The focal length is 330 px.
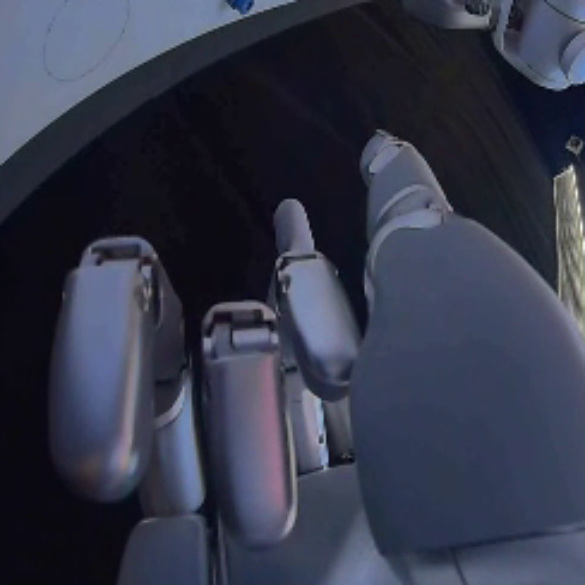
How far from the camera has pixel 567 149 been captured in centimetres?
189.0

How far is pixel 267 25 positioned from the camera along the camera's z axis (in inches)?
15.02

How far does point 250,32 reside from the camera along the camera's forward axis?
369mm

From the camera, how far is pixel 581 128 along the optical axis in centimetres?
174.5
